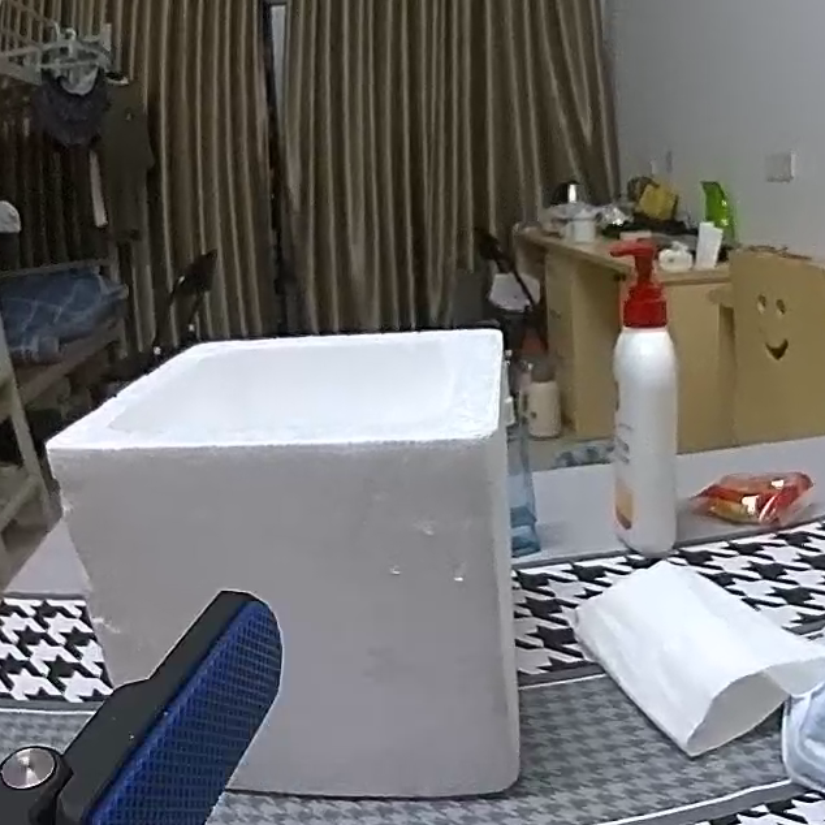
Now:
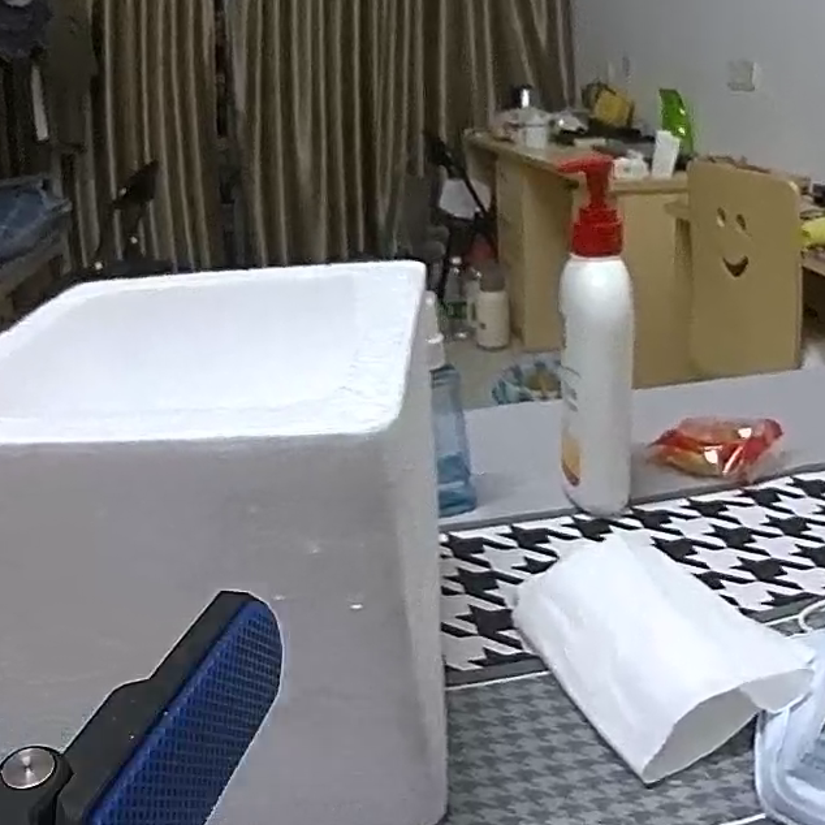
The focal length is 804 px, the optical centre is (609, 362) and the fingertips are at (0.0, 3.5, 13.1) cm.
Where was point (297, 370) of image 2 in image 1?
[403, 404]
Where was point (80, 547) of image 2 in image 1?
[230, 534]
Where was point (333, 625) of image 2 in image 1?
[437, 598]
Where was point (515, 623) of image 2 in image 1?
[576, 637]
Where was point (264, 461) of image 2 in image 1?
[387, 462]
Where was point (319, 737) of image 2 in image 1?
[417, 701]
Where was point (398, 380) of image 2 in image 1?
[493, 407]
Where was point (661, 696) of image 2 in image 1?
[698, 677]
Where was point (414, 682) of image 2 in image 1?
[500, 655]
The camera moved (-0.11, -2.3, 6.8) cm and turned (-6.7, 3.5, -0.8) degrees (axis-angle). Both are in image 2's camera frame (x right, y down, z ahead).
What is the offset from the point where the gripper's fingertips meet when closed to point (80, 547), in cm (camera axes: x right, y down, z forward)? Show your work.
In image 1: (230, 534)
Lens distortion: too large to triangulate
Estimated depth ≈ 18.0 cm
Right of the camera ≈ -14.4 cm
Down from the camera ≈ 5.0 cm
From the fingertips = (right, down, depth) - fingertips = (-14.4, 5.0, 18.0) - (0.0, 3.5, 13.1) = (-14.4, 1.5, 4.9) cm
Between the fingers? no
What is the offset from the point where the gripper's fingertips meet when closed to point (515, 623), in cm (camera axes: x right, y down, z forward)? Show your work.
In image 1: (576, 637)
Lens distortion: small
With the camera's turn undone = (576, 637) rotated by (6.7, -3.5, 0.8) degrees = (525, 536)
Disparity in y = 536 - 623 = -87 px
Pixels from centre = 536 - 362 = 174 px
Depth = (focal length × move down - pixels from centre × move ahead) / disparity = (804 × (-2.3) - 174 × 6.8) / (-87) = (-1849.2 - 1183.2) / (-87) = -3032.4 / (-87) = 34.9 cm
Right of the camera ≈ -4.2 cm
Down from the camera ≈ 11.8 cm
From the fingertips = (right, down, depth) - fingertips = (-4.2, 11.8, 34.9) - (0.0, 3.5, 13.1) = (-4.2, 8.3, 21.8) cm
Between the fingers? no
